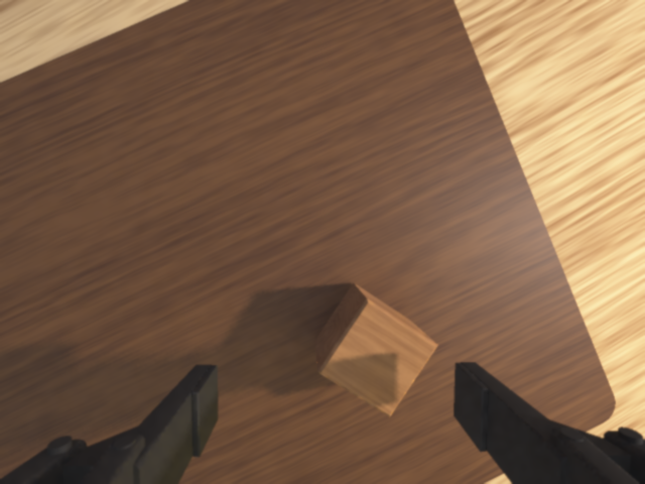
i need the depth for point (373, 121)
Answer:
roughly 0.176 meters
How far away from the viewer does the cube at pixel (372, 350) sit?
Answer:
roughly 0.141 meters
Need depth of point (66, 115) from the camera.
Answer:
roughly 0.166 meters
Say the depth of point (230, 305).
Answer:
roughly 0.177 meters
